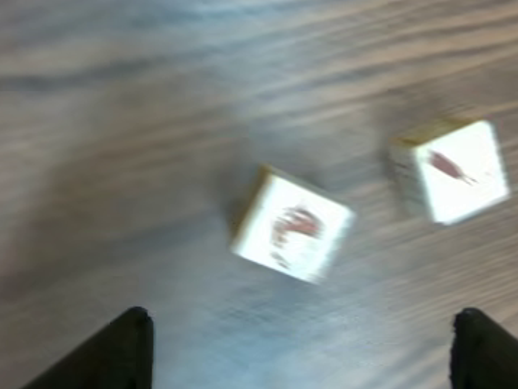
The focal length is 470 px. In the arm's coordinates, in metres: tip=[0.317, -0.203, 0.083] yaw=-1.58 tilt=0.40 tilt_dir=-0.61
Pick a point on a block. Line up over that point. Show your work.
Block: pixel (293, 226)
Going straight down, the gripper lands at: (250, 246)
Gap right in the image: about 0.014 m
Gap up in the image: about 0.006 m
Image right, in the arm's axes = (cos(yaw), sin(yaw)) = (cos(-1.58), sin(-1.58)) = (-0.009, -1.000)
Image up, in the arm's axes = (-sin(yaw), cos(yaw)) = (1.000, -0.009)
Move = gap right * image right + gap up * image up = 0.014 * (-0.009, -1.000) + 0.006 * (1.000, -0.009) = (0.006, -0.014) m
Target = tip + move = (0.317, -0.203) + (0.006, -0.014) = (0.323, -0.217) m
Length of the move = sqrt(0.006^2 + (-0.014)^2) = 0.015 m
Lined up already (within 0.02 m)? 0.015 < 0.02, so yes
